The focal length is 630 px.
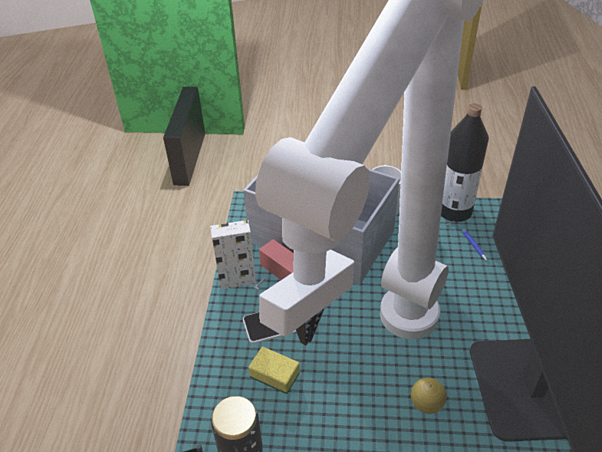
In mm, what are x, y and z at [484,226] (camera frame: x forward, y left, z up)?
(1564, -457, -2)

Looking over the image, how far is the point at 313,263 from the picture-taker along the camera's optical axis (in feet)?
2.60

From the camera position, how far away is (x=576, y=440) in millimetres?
993

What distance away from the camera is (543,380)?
3.827 feet

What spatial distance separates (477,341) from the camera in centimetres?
130.4

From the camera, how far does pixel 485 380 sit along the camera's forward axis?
123.8 centimetres

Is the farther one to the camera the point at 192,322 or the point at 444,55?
the point at 192,322

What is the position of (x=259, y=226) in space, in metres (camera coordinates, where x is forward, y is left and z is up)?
(1.485, 0.098, -0.002)

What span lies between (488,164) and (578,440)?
199.8 cm

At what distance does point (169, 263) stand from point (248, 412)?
1451mm

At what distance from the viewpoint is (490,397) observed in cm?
121.0

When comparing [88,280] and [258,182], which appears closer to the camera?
[258,182]

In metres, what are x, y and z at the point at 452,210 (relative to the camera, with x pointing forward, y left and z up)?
(1.558, -0.375, 0.038)

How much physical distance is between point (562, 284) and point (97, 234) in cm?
200.6

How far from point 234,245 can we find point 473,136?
58.8 cm

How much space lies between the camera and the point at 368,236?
4.484ft

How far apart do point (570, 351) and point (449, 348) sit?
33.6cm

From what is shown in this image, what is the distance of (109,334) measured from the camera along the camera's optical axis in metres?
2.21

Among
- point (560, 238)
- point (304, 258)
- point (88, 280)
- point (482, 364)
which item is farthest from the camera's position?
point (88, 280)

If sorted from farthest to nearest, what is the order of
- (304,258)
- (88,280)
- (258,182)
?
(88,280) > (304,258) > (258,182)

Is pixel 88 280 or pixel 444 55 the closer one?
pixel 444 55

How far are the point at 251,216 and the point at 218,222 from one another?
1.16 metres

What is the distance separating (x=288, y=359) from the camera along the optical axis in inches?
49.25
